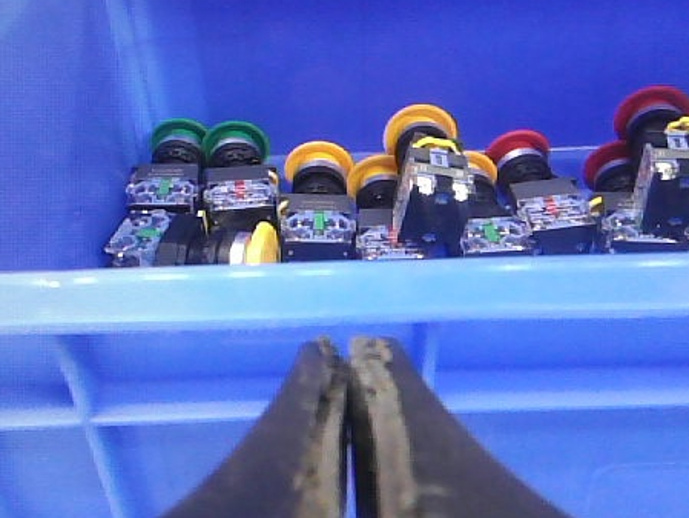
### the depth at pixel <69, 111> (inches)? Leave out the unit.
12.9

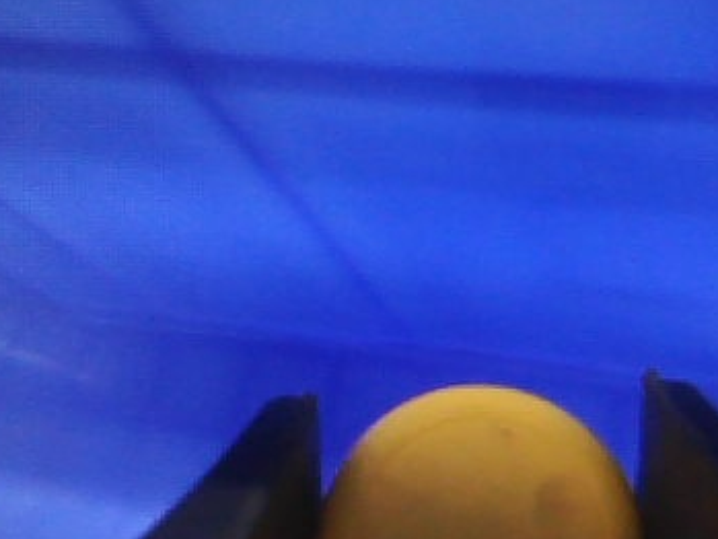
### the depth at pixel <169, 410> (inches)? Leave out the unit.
9.3

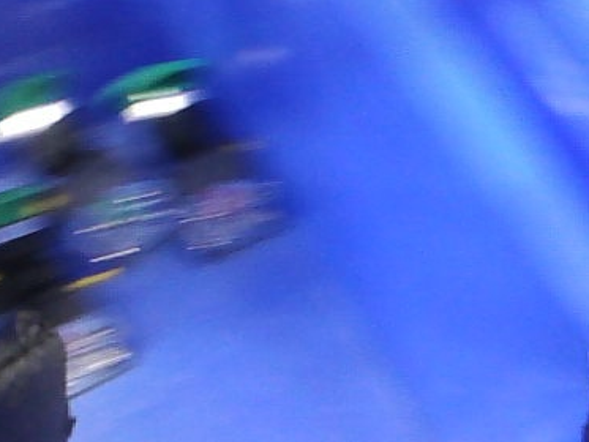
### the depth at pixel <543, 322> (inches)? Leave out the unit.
8.9

